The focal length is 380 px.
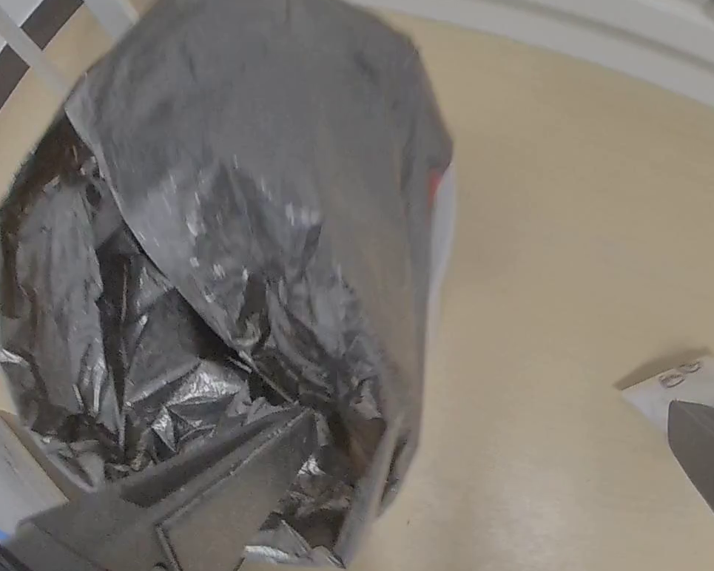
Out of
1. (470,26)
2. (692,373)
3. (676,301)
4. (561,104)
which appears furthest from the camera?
(470,26)

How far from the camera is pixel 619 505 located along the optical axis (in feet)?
0.950

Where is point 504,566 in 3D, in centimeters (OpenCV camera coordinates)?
(11.8, 27.3, 31.0)

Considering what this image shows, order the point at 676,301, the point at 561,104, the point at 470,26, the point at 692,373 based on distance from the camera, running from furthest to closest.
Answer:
the point at 470,26 > the point at 561,104 > the point at 676,301 > the point at 692,373

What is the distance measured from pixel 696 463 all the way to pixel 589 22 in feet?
1.610

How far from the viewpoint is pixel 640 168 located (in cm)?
34.7

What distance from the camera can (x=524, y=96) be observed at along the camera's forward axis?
409 millimetres

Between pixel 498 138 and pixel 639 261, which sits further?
pixel 498 138

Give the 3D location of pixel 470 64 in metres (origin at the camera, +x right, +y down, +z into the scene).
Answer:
(0.138, -0.293, 0.440)

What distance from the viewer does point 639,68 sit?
349 mm

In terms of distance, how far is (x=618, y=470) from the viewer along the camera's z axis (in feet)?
0.975

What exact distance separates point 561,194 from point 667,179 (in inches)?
5.52

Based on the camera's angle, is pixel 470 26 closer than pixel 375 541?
No

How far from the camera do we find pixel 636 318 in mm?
321

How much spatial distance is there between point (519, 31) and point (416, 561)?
0.633m

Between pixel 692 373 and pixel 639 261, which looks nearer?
pixel 692 373

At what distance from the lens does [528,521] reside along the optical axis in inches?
12.33

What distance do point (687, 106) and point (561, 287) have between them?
32.1 cm

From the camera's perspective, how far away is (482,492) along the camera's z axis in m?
0.332

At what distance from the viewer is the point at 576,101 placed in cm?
38.7

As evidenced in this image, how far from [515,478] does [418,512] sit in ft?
0.317

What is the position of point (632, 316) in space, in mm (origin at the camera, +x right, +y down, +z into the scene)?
(272, 42, 322)

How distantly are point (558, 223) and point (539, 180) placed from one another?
5.7cm
